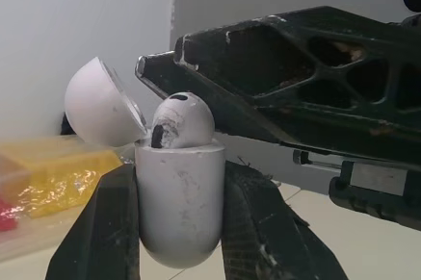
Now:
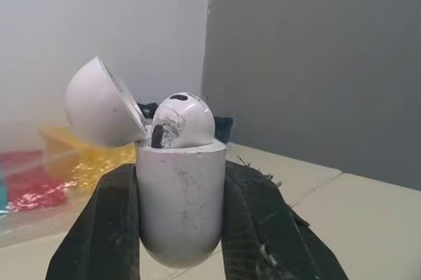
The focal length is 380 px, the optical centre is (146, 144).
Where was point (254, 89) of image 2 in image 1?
hidden
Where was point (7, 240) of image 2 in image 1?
out of view
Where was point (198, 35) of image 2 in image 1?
[161, 50]
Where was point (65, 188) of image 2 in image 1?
[11, 213]
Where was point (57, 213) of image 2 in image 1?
[2, 241]
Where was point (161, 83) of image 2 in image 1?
hidden
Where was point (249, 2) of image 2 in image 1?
[211, 18]
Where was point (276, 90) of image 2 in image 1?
hidden
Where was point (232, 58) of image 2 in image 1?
hidden
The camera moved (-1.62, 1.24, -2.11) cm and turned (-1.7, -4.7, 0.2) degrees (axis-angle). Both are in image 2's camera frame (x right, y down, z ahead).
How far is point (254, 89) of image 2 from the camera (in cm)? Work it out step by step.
Match in image 1: hidden, so can't triangulate
Depth by eye: about 87.0 cm
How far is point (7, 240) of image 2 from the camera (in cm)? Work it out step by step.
Match in image 1: out of view, so can't triangulate
Depth by eye: about 39.3 cm
